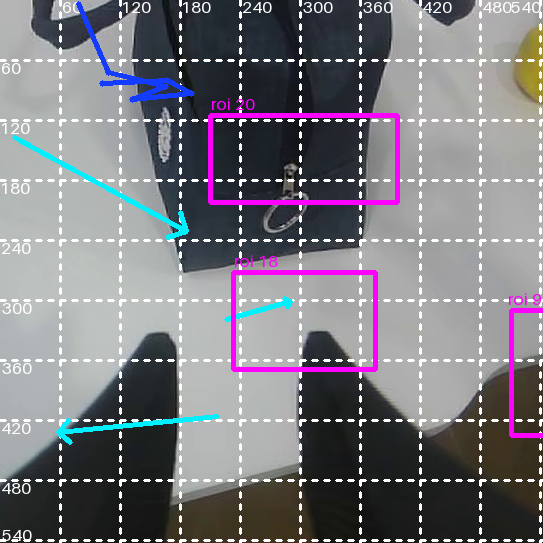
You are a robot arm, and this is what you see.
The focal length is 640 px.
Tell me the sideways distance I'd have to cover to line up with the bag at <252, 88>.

0.9cm right.

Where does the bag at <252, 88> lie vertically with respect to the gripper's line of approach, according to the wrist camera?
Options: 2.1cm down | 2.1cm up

2.1cm up

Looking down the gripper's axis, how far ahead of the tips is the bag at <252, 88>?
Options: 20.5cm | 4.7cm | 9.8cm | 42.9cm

20.5cm

